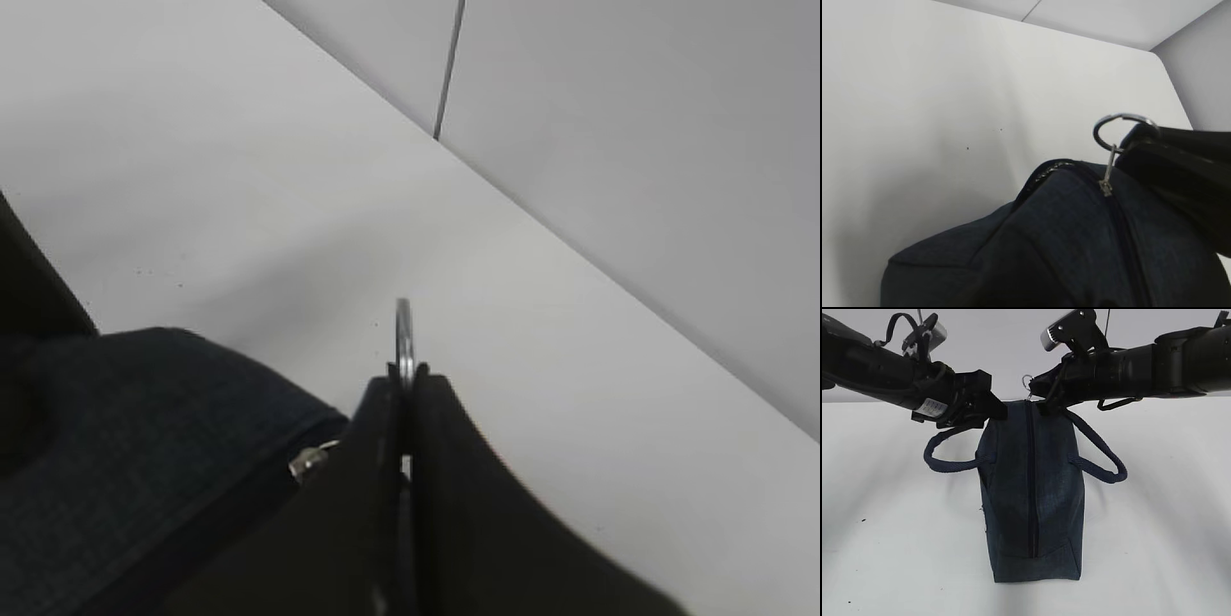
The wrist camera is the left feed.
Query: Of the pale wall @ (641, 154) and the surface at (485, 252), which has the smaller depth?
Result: the pale wall @ (641, 154)
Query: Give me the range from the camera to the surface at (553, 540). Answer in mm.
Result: approximately 68 mm
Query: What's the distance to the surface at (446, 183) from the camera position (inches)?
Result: approximately 17.7 in
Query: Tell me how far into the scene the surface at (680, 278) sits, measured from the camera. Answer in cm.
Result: approximately 37.0 cm
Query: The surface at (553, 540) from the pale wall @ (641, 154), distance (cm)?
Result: approximately 32.1 cm
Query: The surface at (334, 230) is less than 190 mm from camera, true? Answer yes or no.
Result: no
